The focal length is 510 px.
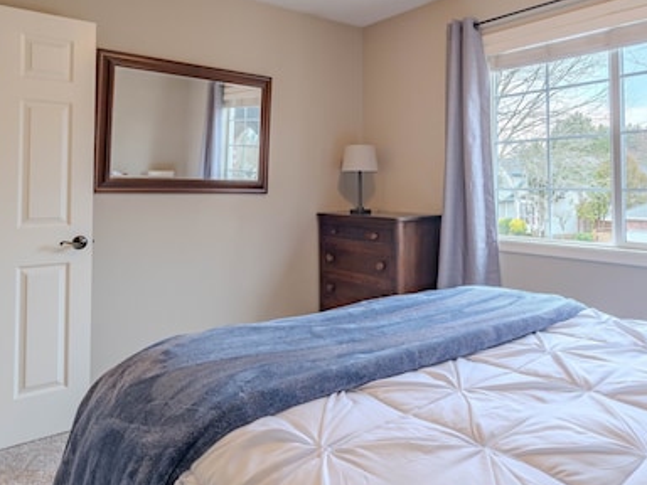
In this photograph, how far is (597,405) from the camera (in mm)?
1100

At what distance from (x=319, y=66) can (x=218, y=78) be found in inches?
32.5

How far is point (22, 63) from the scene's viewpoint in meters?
2.45

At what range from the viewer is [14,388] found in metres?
2.52

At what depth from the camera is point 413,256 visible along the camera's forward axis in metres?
3.15

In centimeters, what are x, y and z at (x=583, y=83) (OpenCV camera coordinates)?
(142, -87, 273)

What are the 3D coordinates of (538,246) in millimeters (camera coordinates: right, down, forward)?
(1219, 20, 2883)

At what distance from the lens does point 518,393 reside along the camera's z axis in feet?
3.88

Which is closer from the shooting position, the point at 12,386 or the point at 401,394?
the point at 401,394

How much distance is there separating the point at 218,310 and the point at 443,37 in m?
2.27

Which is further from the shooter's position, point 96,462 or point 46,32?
point 46,32

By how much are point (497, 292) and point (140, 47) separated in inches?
91.5

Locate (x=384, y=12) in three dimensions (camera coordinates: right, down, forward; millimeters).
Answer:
(431, -1608, 3518)

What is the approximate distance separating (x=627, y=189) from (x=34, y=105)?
2970 mm

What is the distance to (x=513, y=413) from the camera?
106 cm

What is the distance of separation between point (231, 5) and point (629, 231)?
2.65 meters

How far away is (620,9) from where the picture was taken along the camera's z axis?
2.43m

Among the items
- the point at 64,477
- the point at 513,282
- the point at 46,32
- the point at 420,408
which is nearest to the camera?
the point at 420,408

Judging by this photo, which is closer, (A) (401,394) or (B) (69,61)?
(A) (401,394)

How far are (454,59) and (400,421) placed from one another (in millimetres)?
2579

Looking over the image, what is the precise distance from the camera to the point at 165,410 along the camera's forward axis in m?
1.06

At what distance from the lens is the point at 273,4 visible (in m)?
3.35

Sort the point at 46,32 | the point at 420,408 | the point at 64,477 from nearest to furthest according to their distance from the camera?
the point at 420,408
the point at 64,477
the point at 46,32
